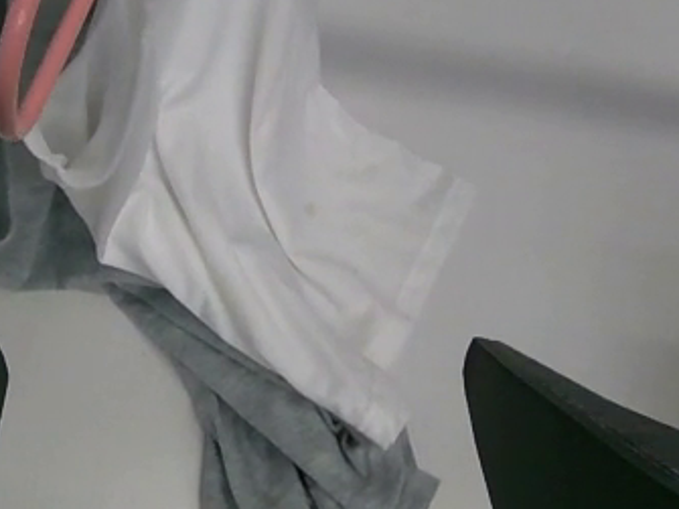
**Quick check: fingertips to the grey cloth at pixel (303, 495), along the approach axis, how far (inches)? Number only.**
3.1

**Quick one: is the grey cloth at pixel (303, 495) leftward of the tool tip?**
no

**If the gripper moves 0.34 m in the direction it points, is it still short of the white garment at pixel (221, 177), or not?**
no

